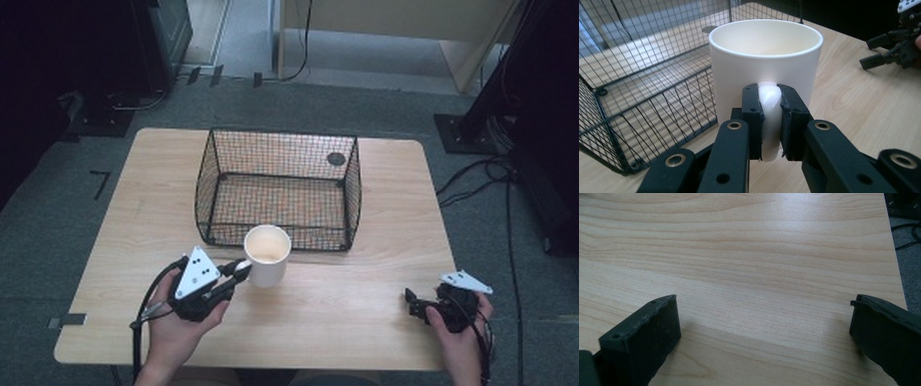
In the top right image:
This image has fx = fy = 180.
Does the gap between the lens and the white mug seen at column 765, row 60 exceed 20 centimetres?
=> Nope
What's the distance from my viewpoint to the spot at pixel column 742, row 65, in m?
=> About 0.100 metres
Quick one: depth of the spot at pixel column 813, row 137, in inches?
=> About 2.6 inches
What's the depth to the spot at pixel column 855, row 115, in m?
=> About 0.286 metres
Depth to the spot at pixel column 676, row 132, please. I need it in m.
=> About 0.260 metres
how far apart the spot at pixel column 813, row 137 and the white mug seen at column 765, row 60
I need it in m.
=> About 0.048 metres
